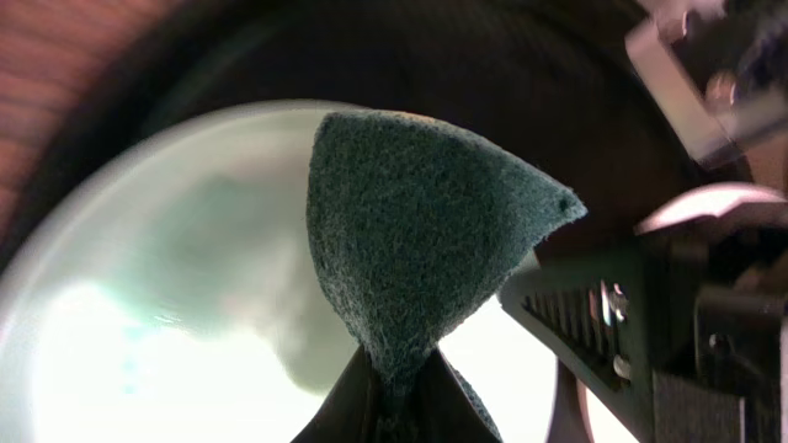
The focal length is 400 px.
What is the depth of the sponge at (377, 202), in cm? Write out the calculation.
True size ≈ 5.0 cm
Endpoints: (315, 143), (481, 303)
Size in the image = √((481 - 315)² + (303 - 143)²) = 231 px
Distance from the camera = focal length × true size / size in the image = 400 × 5.0 / 231 = 8.7 cm
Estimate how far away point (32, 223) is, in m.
0.118
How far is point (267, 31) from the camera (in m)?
0.143
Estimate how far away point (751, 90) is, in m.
0.087
